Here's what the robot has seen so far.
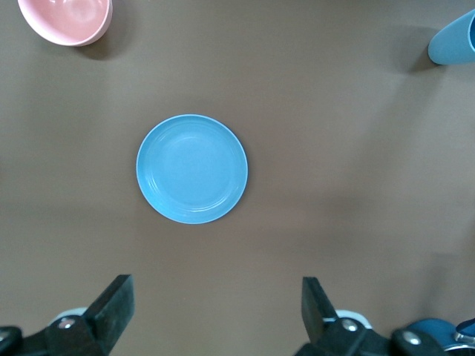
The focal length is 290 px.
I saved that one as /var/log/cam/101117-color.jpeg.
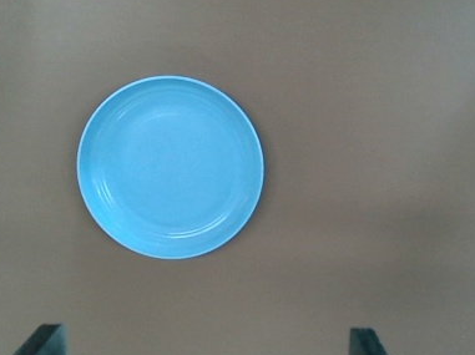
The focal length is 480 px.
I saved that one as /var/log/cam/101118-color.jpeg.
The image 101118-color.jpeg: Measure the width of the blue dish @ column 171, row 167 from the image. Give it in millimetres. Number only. 202
